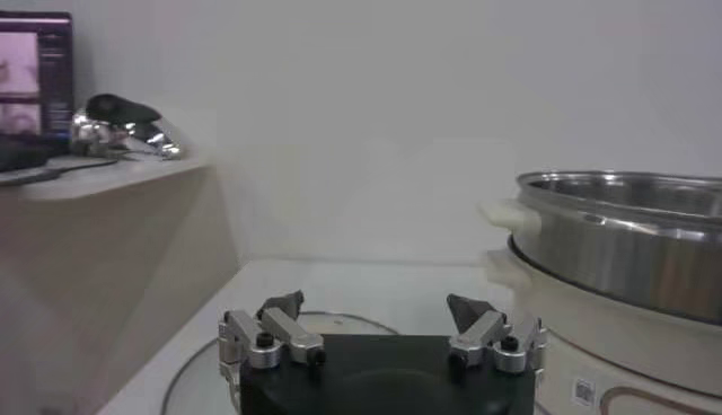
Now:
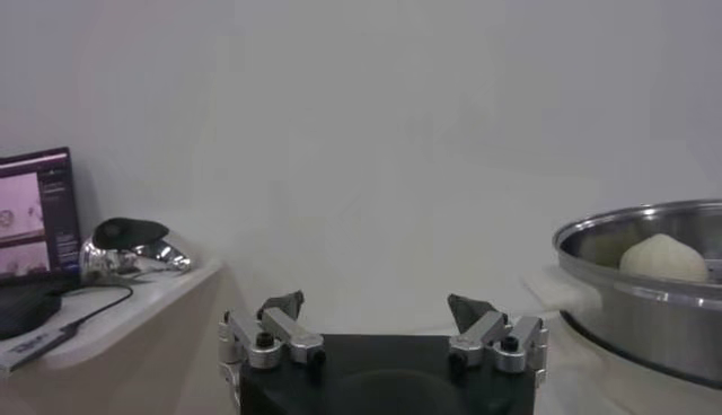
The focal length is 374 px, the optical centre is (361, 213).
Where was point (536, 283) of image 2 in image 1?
[491, 206]
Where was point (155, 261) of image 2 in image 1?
[144, 144]
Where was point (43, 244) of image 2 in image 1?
[36, 107]
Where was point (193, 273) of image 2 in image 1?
[179, 161]
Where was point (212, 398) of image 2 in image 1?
[181, 287]
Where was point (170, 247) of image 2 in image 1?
[161, 133]
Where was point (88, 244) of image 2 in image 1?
[80, 115]
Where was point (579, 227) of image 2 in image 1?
[545, 177]
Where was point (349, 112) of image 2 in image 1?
[358, 34]
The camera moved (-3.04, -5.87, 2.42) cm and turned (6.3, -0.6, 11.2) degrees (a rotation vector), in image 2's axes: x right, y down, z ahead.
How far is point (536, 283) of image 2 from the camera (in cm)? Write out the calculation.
Same point in image 1: (491, 206)
Lens distortion: small
Without the rotation = (491, 206) rotated by (-6.3, 0.6, -11.2) degrees = (496, 221)
Shift in y = 221 − 283 = -62 px
Pixels from centre = 221 − 213 = 8 px
Depth = (focal length × move down − pixels from centre × move ahead) / shift = (374 × (-5.87) − 8 × 2.42) / (-62) = (-2195.38 − 19.36) / (-62) = -2214.74 / (-62) = 35.7 cm
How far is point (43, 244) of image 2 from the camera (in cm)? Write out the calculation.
Same point in image 1: (36, 107)
Lens distortion: small
Without the rotation = (36, 107) rotated by (-6.3, 0.6, -11.2) degrees = (38, 213)
Shift in y = 213 − 244 = -31 px
Pixels from centre = 213 − 213 = 0 px
Depth = (focal length × move down − pixels from centre × move ahead) / shift = (374 × (-5.87) − 0 × 2.42) / (-31) = (-2195.38 − 0) / (-31) = -2195.38 / (-31) = 70.8 cm
